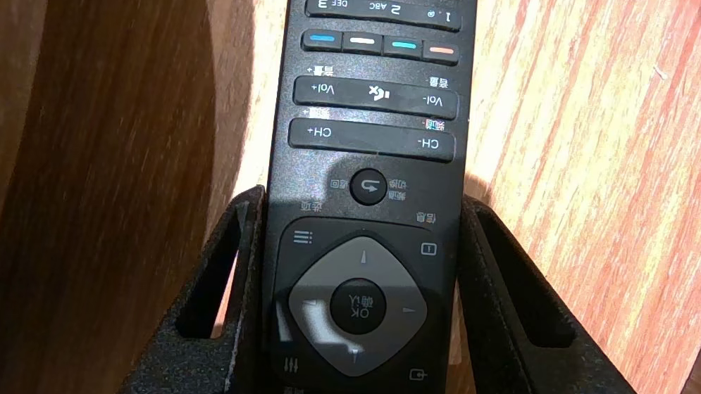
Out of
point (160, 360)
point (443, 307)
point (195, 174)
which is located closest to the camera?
point (160, 360)

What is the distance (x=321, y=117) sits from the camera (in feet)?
0.302

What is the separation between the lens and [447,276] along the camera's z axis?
8.9 centimetres

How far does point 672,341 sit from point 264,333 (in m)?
0.134

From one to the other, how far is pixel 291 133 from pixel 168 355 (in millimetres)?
48

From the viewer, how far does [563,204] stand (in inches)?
5.71

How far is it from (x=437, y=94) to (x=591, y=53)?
0.258 ft

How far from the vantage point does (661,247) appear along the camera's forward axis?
146 millimetres

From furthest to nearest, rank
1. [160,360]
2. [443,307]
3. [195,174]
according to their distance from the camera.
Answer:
[195,174], [443,307], [160,360]

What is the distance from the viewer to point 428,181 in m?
0.092

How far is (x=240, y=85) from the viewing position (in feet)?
0.426

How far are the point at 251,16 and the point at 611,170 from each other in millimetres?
118

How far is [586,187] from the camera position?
0.477 ft

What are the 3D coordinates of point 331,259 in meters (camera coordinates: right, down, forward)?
(-0.004, 0.012, 0.086)

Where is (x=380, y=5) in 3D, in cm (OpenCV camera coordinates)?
(0.6, -3.9, 9.6)

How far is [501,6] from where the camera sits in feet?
0.466

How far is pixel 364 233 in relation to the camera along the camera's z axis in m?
0.089

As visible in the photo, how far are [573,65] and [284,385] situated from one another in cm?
12.6

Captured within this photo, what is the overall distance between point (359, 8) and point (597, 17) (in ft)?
0.293

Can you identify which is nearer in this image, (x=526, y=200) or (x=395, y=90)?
(x=395, y=90)

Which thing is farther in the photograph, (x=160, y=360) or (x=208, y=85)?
(x=208, y=85)

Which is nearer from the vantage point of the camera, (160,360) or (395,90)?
(160,360)

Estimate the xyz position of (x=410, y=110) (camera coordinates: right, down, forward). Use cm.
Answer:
(1.2, -1.7, 9.3)
